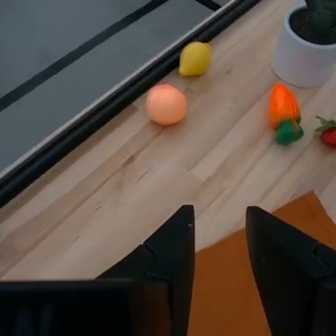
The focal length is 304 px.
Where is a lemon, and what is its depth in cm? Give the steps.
Position in the image: (194, 59)
Edges: (195, 41), (195, 75)
Apparent span = 75 - 41 = 34 px
Physical span ~ 4.8 cm
Depth = focal length * physical span / apparent span = 304 * 4.8 / 34 = 42.9 cm
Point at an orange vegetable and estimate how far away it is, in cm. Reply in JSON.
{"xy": [284, 105], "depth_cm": 39.4}
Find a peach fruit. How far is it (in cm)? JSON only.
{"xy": [165, 103], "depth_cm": 38.3}
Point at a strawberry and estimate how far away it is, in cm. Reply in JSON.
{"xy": [333, 133], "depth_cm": 38.9}
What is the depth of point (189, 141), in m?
0.403
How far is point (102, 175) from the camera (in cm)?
37.6
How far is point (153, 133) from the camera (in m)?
0.407
